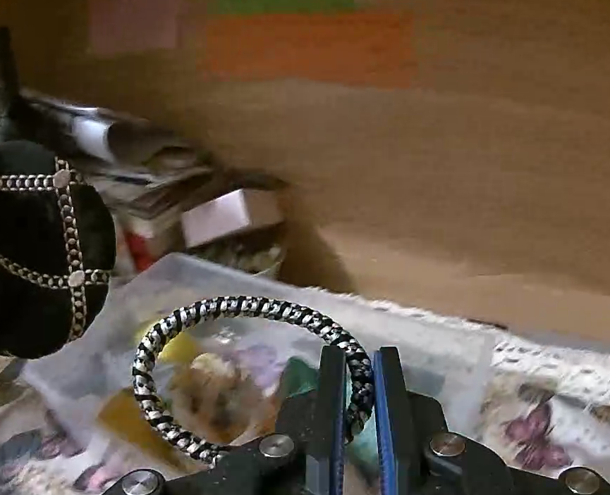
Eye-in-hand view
estimated 3D distance, the spot at [400, 162] to the spot at [453, 83]: 8.3 centimetres
camera-to-spot at [14, 237] distance: 15.4 centimetres
depth to the spot at [218, 254]: 39.2 centimetres
point-to-point distance the spot at [218, 254]–the spot at [515, 413]: 28.1 centimetres
